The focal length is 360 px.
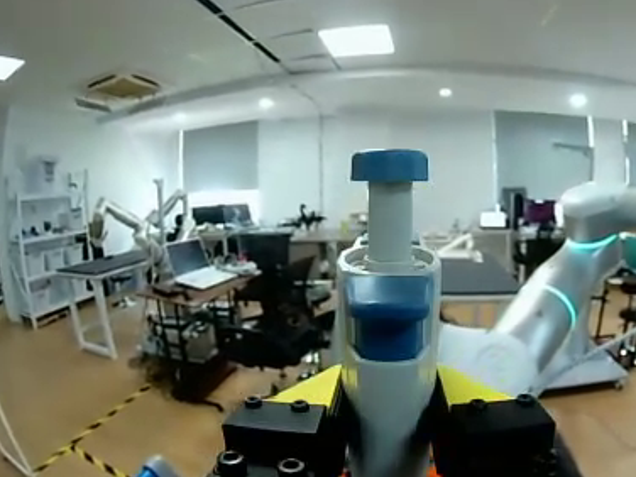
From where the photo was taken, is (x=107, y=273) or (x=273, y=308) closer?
(x=273, y=308)

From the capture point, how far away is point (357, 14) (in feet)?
7.647

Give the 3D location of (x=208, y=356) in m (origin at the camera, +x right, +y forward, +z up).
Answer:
(-0.839, 2.508, -0.863)

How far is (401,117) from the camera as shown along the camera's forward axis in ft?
16.351

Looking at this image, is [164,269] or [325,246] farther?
[325,246]

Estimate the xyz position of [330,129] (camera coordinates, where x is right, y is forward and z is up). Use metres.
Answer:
(0.160, 5.294, 1.651)

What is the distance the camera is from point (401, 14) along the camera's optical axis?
2279 millimetres

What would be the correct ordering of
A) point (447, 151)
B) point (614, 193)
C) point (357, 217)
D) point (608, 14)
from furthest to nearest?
1. point (447, 151)
2. point (357, 217)
3. point (608, 14)
4. point (614, 193)

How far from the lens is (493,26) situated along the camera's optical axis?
2.264 m

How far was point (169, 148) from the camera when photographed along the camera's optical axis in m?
6.095

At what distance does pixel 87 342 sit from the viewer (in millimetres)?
2755

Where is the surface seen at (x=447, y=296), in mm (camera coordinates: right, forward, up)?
(637, 1692, -296)

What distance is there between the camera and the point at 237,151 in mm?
5777

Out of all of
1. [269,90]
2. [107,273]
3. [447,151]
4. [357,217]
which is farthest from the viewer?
[447,151]

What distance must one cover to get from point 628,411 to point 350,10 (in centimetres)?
329.3

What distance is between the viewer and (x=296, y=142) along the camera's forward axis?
546.9 centimetres

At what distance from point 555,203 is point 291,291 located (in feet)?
14.599

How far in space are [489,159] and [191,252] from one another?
431.3 cm

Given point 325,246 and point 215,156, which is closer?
point 325,246

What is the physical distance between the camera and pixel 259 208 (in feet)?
18.911

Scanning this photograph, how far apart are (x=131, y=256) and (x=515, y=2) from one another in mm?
3983

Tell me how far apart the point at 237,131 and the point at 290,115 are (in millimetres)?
999

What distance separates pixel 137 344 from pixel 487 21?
403.3cm
